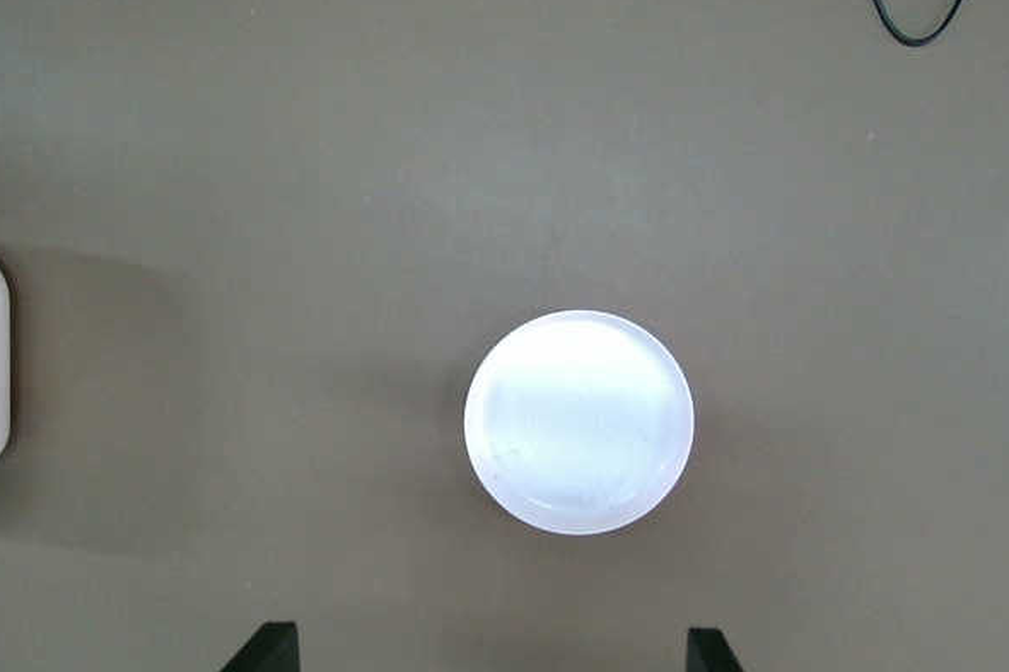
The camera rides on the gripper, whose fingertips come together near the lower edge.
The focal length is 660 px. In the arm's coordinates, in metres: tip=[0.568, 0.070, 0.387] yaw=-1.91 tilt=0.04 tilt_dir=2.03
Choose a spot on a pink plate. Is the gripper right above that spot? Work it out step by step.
Pink plate: at (577, 423)
Where the gripper would land: (538, 406)
Error right in the picture ≈ 0.032 m
Error up in the picture ≈ -0.014 m
Picture right, in the arm's axes = (cos(yaw), sin(yaw)) = (cos(-1.91), sin(-1.91)) = (-0.333, -0.943)
Picture up, in the arm's axes = (-sin(yaw), cos(yaw)) = (0.943, -0.333)
Move = error right · picture right + error up · picture up = 0.032 · (-0.333, -0.943) + (-0.014) · (0.943, -0.333) = (-0.024, -0.026) m
New position = tip + move = (0.568, 0.070) + (-0.024, -0.026) = (0.544, 0.044) m
Length of the move = √((-0.024)² + (-0.026)²) = 0.035 m
Lined up (within 0.02 m)? 0.035 ≥ 0.02, so no
